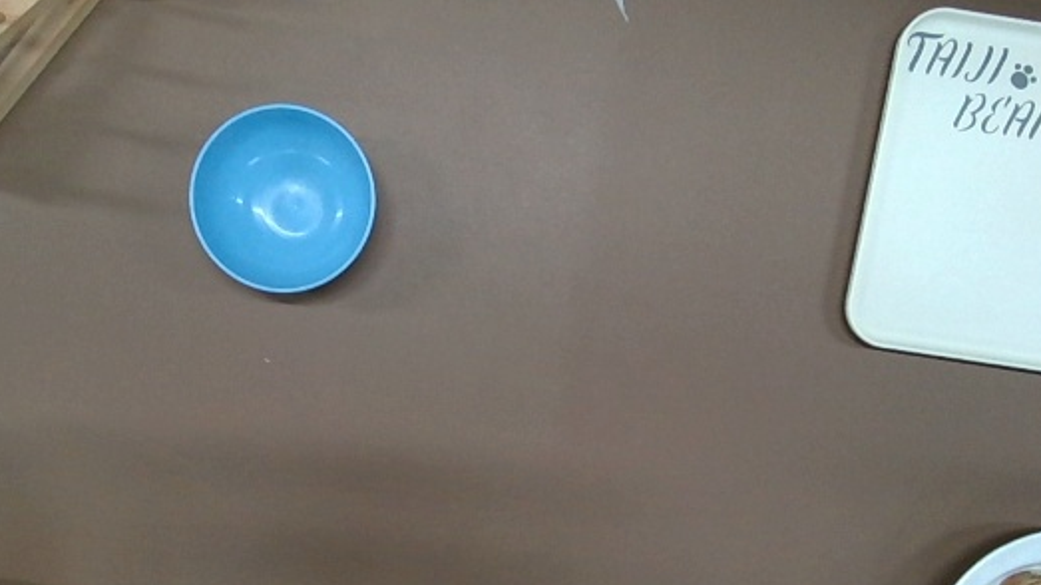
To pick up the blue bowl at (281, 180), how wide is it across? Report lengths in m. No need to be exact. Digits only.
0.13
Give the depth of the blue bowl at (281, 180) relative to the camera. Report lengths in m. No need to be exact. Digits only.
0.59
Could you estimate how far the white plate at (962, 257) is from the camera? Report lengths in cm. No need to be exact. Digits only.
61
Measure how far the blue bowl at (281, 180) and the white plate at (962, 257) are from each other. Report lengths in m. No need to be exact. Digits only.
0.54
